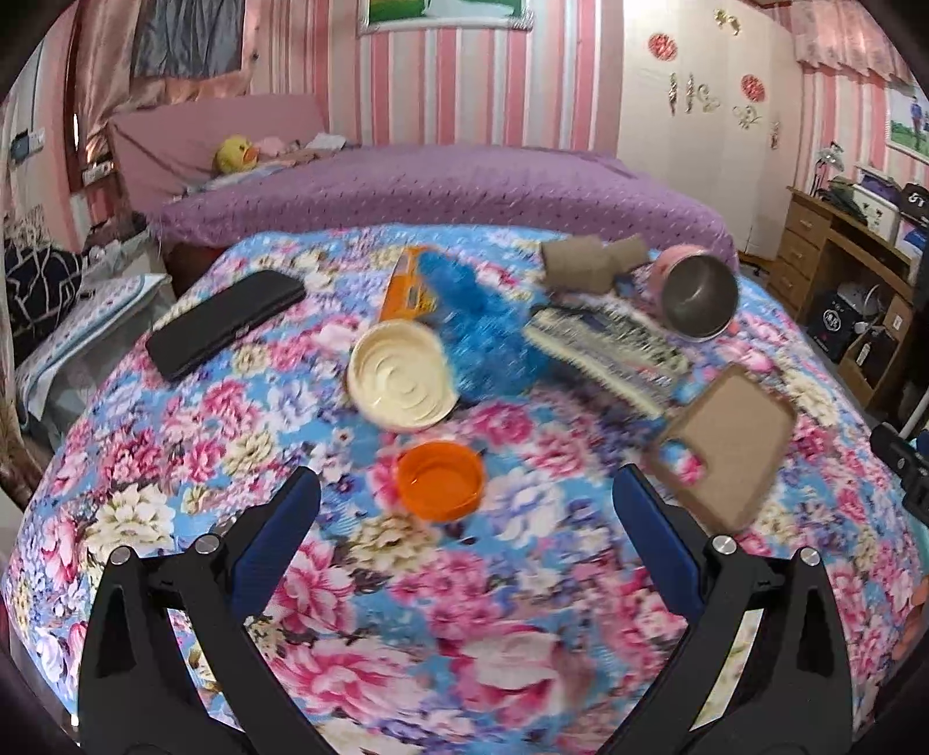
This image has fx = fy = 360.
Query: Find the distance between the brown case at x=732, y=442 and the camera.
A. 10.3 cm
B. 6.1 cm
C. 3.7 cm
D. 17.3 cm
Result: D
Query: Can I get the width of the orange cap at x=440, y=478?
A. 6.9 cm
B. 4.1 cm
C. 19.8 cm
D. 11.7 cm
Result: B
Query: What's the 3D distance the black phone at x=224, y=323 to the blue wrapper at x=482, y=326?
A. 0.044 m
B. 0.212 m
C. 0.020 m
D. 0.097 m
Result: B
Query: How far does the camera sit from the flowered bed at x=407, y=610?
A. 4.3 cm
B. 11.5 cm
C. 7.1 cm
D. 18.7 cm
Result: B
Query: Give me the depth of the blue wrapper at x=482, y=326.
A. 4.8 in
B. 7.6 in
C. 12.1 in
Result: B
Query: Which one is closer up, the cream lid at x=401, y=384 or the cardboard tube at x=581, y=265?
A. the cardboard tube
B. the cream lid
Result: B
